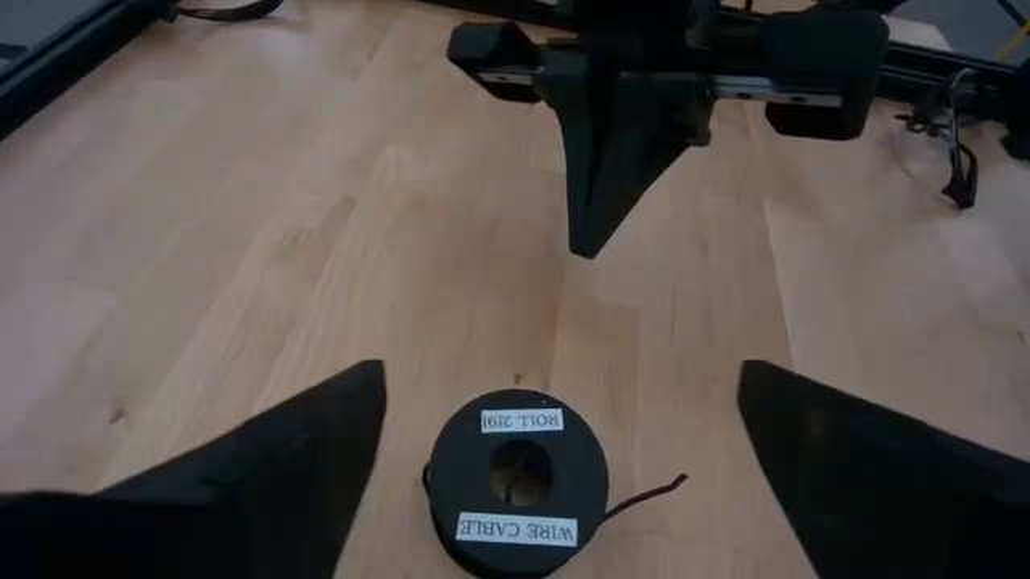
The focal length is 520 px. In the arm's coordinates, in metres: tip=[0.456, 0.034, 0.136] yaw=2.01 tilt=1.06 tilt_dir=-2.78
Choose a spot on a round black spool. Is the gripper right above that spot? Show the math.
Round black spool: pixel (570, 496)
Spot straight below the gripper: (511, 528)
Error right in the picture ≈ 0.022 m
Error up in the picture ≈ 0.012 m
Picture right, in the arm's axes = (cos(yaw), sin(yaw)) = (cos(2.01), sin(2.01)) = (-0.425, 0.905)
Picture up, in the arm's axes = (-sin(yaw), cos(yaw)) = (-0.905, -0.425)
Move = error right * picture right + error up * picture up = 0.022 * (-0.425, 0.905) + 0.012 * (-0.905, -0.425) = (-0.020, 0.015) m
Target = tip + move = (0.456, 0.034) + (-0.020, 0.015) = (0.436, 0.049) m
Length of the move = sqrt((-0.020)^2 + 0.015^2) = 0.025 m
Lined up (within 0.02 m)? 0.025 >= 0.02, so no
